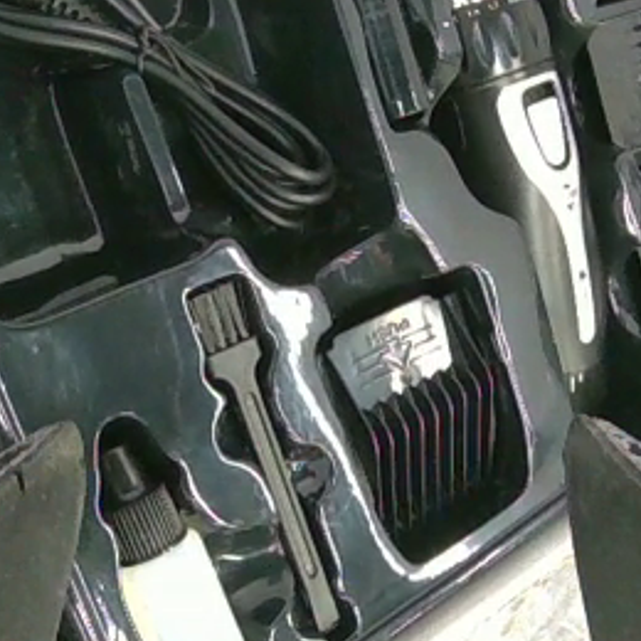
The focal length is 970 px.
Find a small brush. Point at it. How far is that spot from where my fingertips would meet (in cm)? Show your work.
Where the fingertips would meet: pixel (323, 447), depth ≈ 14.9 cm
Small brush: pixel (218, 311), depth ≈ 20.1 cm
Forward = object depth - fingertip depth = 20.1 - 14.9 = 5.2 cm
Right of the fingertips ≈ -2.2 cm
Down from the fingertips ≈ -2.2 cm
Total distance = √(forward² + right² + down²) = √(5.2² + (-2.2)² + (-2.2)²) = 6.1 cm
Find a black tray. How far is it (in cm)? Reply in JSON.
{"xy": [55, 225], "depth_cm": 22.0}
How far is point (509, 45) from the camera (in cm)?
24.7
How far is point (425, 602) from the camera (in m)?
0.224
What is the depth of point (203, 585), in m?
0.196
